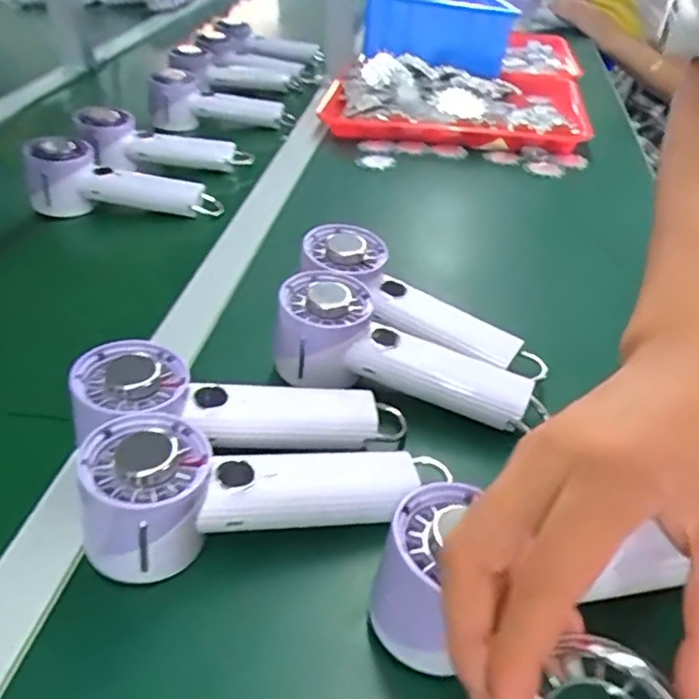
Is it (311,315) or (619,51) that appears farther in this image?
(619,51)

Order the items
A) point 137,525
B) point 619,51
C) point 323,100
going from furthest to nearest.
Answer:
point 619,51 → point 323,100 → point 137,525

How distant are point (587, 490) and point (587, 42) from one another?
1296mm

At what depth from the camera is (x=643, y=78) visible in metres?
1.282

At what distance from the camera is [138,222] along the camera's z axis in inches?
26.38

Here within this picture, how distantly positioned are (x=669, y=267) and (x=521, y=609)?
7.19 inches

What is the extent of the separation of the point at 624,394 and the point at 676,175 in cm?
17.3

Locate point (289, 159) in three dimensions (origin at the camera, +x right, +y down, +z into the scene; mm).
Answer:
(-73, -232, 810)

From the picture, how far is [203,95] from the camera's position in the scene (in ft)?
2.897

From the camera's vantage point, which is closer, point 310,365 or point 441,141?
point 310,365

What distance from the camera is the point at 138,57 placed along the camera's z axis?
4.324ft

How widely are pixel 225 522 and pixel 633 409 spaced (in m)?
0.211

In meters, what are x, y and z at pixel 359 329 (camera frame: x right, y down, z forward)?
(0.006, -0.013, 0.434)

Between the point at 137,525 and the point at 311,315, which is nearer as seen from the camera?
the point at 137,525

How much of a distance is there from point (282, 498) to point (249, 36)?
100.5 cm

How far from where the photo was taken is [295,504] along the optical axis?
1.155 ft

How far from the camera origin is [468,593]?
21.2 centimetres

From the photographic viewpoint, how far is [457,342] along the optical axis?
18.06 inches

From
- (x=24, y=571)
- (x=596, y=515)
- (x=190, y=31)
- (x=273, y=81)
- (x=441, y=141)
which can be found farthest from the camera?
(x=190, y=31)

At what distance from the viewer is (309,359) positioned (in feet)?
1.443

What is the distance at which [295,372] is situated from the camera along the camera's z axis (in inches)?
17.78

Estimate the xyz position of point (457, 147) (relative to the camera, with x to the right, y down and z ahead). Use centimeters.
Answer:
(13.2, -24.6, 80.5)

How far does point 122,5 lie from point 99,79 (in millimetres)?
431
